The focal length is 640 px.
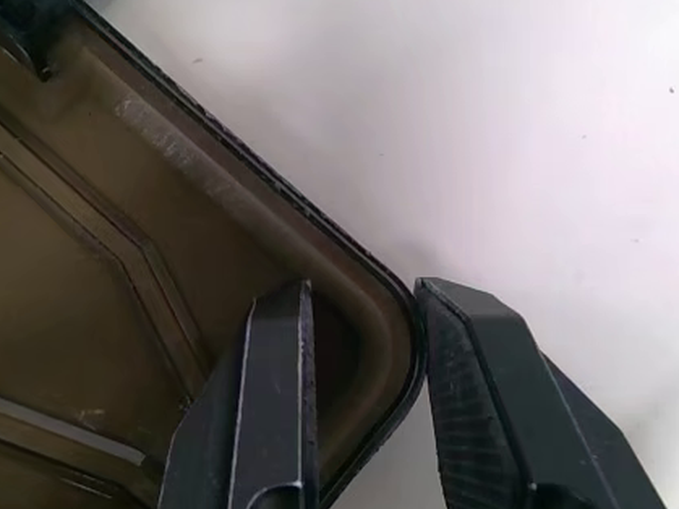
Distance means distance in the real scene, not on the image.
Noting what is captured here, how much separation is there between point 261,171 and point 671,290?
0.075 meters

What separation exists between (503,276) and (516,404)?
0.154ft

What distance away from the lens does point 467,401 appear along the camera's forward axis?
0.242ft

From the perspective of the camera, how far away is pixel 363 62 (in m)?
0.118

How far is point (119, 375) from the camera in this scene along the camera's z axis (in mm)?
96

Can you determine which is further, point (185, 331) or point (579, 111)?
point (579, 111)

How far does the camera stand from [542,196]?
0.118m

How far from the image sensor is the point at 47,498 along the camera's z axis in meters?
0.089

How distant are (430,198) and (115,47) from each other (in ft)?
0.202

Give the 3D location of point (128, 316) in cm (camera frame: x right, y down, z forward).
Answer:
(-3.3, 1.0, 9.8)

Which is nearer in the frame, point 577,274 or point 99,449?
point 99,449

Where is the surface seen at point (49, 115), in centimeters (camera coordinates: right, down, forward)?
(-4.9, -2.4, 10.4)

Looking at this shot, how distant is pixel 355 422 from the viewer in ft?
0.295

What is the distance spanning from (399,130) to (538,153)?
2.6 cm

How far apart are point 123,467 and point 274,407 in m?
0.040

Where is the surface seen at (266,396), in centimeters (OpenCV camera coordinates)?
(-0.8, 1.5, 6.7)

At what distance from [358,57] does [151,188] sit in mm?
45

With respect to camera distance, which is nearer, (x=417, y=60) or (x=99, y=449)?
(x=99, y=449)

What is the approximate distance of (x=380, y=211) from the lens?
4.26 inches

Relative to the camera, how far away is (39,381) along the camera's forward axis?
9.4cm

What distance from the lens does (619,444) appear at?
0.066 m
